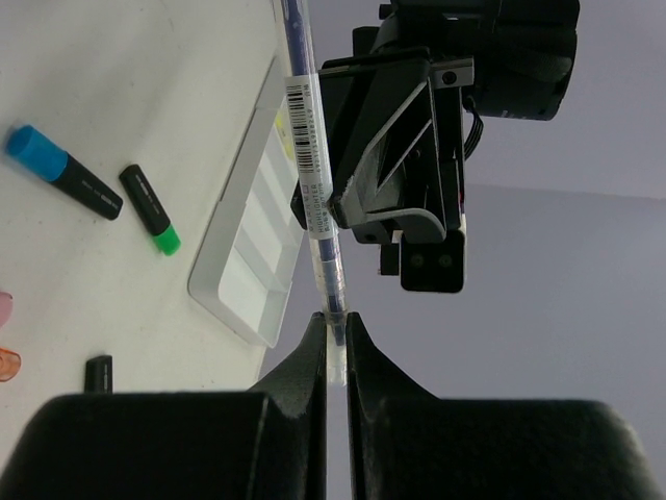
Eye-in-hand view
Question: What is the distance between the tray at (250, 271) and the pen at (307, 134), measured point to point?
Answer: 59.4 centimeters

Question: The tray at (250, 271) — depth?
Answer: 68.7 centimeters

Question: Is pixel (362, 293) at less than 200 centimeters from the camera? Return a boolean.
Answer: true

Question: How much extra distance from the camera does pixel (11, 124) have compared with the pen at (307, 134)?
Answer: 16.2 centimeters

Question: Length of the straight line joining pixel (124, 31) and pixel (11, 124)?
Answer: 14.5 centimeters

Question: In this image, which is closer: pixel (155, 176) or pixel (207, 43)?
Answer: pixel (155, 176)

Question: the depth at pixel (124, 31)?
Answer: 36.4 centimeters

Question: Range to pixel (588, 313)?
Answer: 80.4 centimeters

